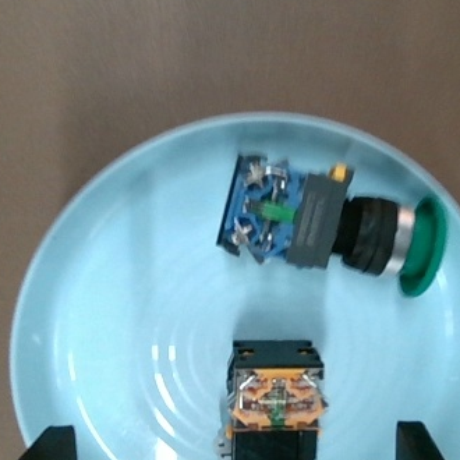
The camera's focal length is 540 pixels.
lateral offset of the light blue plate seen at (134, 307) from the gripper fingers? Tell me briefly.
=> Something like 4.4cm to the left.
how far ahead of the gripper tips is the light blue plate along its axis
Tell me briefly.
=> 4.9cm ahead.
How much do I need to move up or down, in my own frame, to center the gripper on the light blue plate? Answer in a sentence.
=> The light blue plate is 2.8cm up.
